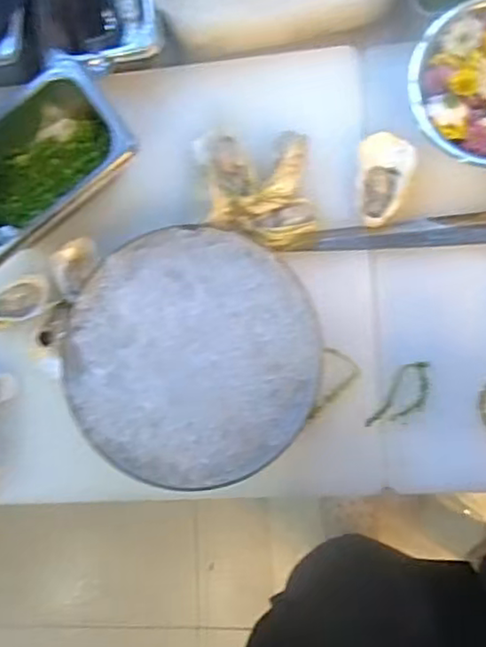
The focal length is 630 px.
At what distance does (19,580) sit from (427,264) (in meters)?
1.29

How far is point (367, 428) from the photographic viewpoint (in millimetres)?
536

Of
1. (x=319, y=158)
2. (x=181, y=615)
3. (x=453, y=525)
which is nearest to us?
(x=319, y=158)

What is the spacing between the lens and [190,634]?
1.38 metres

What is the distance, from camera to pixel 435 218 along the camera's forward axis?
556mm

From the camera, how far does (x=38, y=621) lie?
55.74 inches

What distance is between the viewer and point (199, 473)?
1.670 ft

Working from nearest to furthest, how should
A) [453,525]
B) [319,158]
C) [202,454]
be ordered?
[202,454]
[319,158]
[453,525]

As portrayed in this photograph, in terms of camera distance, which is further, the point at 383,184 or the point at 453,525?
the point at 453,525

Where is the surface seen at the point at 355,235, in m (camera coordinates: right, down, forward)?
(0.098, -0.076, 0.552)

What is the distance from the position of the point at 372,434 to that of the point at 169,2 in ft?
1.35

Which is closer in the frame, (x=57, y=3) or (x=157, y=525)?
(x=57, y=3)

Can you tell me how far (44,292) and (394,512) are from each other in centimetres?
97.9

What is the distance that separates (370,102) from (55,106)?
0.28 meters

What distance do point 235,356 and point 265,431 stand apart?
6.5 cm

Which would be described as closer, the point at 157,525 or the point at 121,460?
the point at 121,460

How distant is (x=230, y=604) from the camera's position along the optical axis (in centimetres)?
137.5

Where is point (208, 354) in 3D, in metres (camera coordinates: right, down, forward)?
(-0.028, 0.026, 0.511)

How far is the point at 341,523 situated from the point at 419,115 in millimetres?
986

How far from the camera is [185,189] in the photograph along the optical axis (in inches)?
23.35

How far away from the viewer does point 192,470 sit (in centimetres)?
50.9

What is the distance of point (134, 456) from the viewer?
51.1 centimetres

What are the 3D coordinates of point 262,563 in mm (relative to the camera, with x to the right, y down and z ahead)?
(43, 536, 1380)
